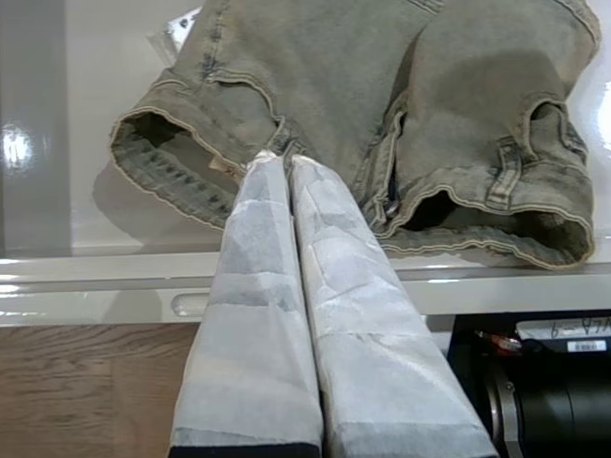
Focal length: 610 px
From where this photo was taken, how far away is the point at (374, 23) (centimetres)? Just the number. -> 46.0
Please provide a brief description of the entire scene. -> Two gripper fingers wrapped in whitish tape extend upward from the bottom of the image towards a faded, greyish-green denim garment. The garment rests on a glossy, pale surface with a raised edge along the front. Below that edge, a brown wood-grain surface is visible on the left and black equipment on the right.
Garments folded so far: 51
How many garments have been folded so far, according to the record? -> 51 garments
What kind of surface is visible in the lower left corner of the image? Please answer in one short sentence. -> The lower left corner shows a brown surface with a wood-grain appearance.
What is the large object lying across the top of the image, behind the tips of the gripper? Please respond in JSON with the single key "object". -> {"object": "pair of jeans"}
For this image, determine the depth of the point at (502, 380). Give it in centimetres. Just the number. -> 69.6
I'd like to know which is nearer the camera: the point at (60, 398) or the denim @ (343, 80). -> denim @ (343, 80)
